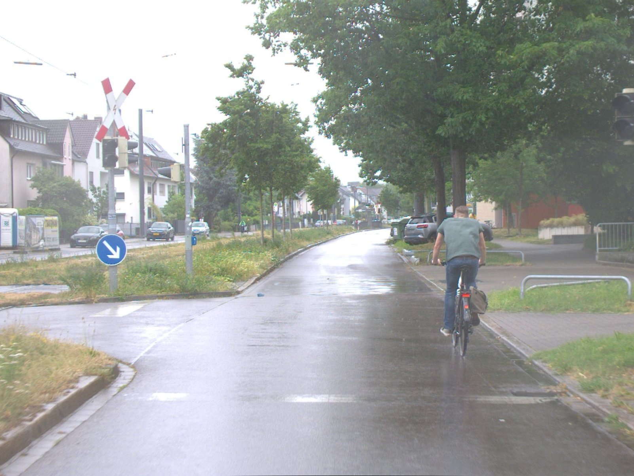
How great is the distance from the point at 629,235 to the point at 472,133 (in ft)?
21.5

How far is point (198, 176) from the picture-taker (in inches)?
1214

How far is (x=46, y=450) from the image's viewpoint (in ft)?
29.7

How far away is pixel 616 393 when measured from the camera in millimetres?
11864

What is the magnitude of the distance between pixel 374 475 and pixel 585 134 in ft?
127

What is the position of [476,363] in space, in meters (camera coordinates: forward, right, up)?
(14.81, 1.74, -1.36)

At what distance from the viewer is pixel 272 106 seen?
52.2 m

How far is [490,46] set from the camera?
40.5 m

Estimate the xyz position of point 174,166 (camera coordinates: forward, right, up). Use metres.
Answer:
(26.33, -2.75, 1.38)

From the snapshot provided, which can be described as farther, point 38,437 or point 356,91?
point 356,91

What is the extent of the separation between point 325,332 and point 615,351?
5.15 metres

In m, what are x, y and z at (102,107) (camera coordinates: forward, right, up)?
(26.14, -4.12, 2.49)

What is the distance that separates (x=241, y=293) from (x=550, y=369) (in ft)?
44.2

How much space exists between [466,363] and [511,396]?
293 cm

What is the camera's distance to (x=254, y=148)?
51.4 metres

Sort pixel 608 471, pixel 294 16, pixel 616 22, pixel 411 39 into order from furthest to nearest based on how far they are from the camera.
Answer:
pixel 294 16 > pixel 411 39 > pixel 616 22 > pixel 608 471

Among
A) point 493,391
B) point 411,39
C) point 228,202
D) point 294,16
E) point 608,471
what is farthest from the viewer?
point 294,16

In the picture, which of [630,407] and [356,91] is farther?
[356,91]

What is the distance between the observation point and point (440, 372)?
14.3m

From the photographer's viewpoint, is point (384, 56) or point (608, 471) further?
point (384, 56)

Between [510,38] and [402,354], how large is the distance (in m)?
30.1

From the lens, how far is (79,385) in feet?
38.3

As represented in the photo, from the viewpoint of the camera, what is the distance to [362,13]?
46033 millimetres
